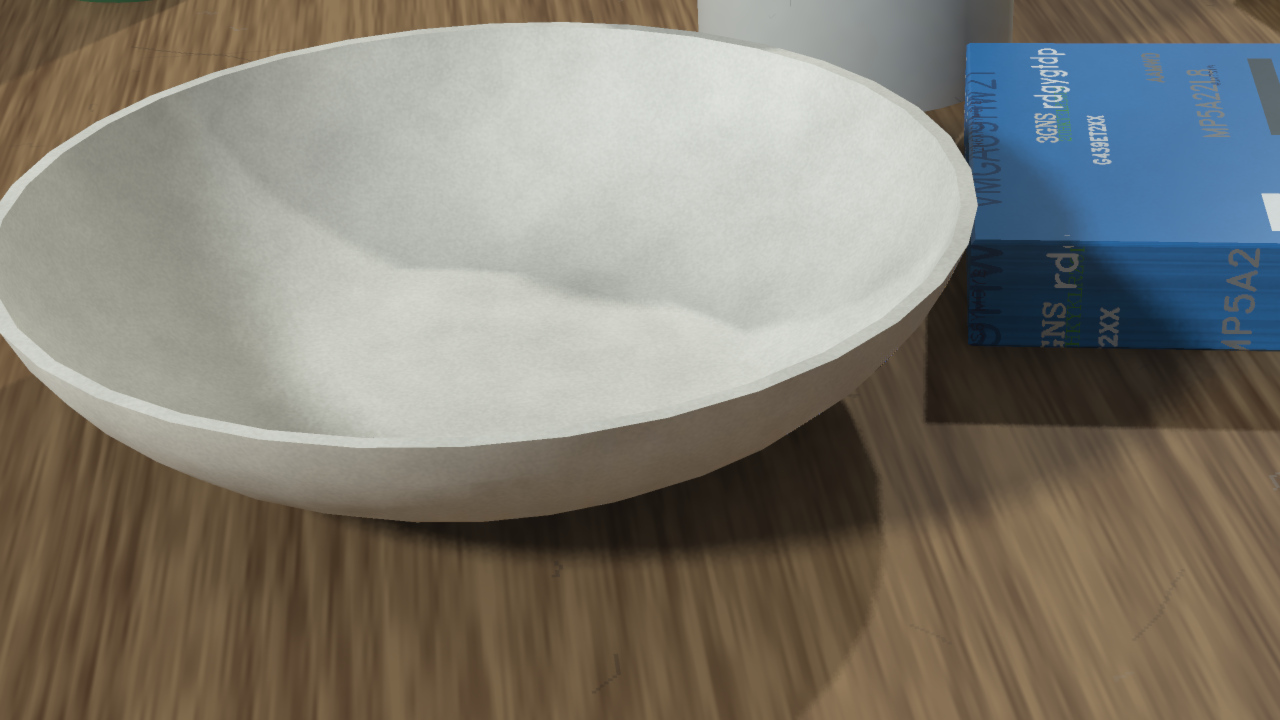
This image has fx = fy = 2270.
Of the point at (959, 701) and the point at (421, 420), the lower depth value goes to the point at (959, 701).
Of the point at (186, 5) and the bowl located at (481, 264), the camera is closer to the bowl located at (481, 264).
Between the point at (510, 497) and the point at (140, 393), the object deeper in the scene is the point at (140, 393).
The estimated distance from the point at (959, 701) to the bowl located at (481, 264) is 0.172 metres.
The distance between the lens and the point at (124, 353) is 0.430 metres.
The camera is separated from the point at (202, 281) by 0.462 metres.
